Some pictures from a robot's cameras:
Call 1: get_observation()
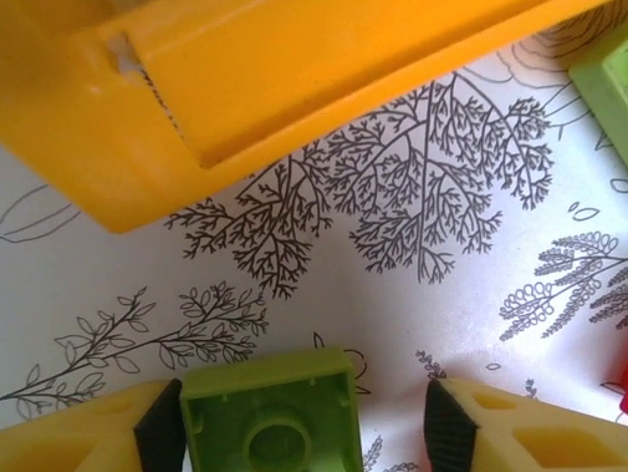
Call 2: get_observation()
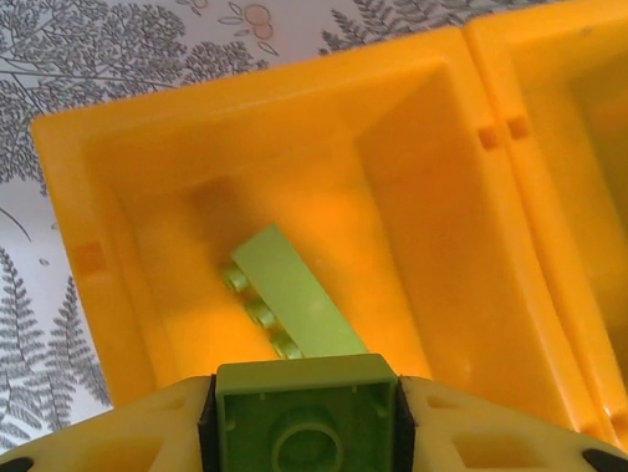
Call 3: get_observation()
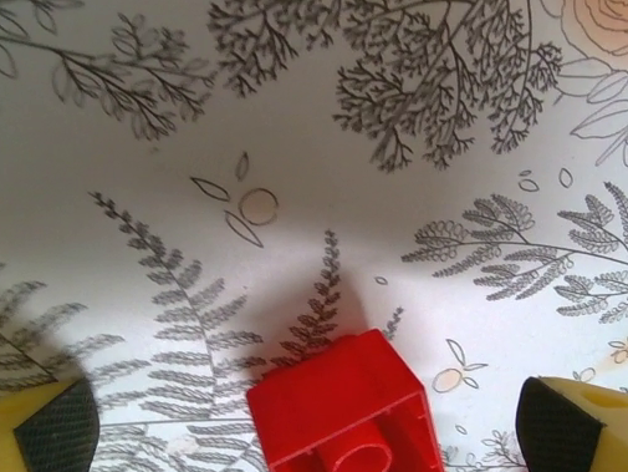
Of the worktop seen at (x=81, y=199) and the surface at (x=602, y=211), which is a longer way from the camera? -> the surface at (x=602, y=211)
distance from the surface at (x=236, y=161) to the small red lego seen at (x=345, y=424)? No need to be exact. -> 5 cm
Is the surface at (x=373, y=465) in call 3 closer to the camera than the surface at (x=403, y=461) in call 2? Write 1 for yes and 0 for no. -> 0
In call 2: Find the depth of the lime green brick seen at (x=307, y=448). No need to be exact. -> 8 cm
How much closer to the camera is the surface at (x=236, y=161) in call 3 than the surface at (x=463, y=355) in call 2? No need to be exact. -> 10 cm
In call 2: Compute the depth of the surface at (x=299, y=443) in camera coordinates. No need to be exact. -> 8 cm
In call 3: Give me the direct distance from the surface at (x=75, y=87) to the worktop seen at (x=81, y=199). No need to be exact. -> 2 cm
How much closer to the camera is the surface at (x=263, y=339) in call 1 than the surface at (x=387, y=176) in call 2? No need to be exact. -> 9 cm
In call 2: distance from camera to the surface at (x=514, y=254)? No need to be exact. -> 14 cm
